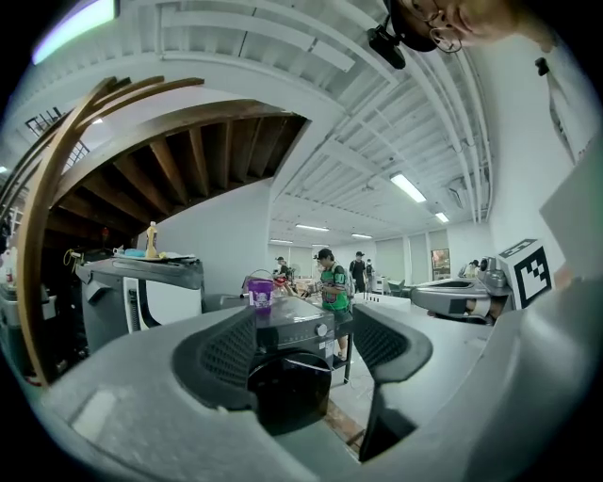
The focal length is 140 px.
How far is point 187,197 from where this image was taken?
1.468 meters

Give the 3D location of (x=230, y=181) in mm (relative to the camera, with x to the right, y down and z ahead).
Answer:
(-1034, -808, 1826)

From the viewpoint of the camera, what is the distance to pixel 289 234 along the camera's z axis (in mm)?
5281

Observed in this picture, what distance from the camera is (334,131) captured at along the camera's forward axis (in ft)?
3.849

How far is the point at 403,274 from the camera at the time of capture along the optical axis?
4675mm

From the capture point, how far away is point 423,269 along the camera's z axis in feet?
13.897

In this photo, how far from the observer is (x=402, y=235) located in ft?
16.254

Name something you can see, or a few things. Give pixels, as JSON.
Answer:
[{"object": "washing machine", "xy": [292, 372]}]

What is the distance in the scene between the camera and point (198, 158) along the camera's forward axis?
959 mm

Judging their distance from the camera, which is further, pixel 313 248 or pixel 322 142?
pixel 313 248

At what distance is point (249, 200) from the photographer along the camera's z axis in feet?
6.614

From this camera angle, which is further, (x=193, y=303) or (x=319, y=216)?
(x=319, y=216)

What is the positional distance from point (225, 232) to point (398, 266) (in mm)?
5796

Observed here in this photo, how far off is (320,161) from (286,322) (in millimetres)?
2104

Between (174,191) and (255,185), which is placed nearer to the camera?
(174,191)

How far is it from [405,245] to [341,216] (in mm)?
3050

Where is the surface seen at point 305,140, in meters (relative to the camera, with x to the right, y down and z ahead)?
(0.030, -1.022, 1.327)

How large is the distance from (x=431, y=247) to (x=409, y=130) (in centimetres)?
479.9
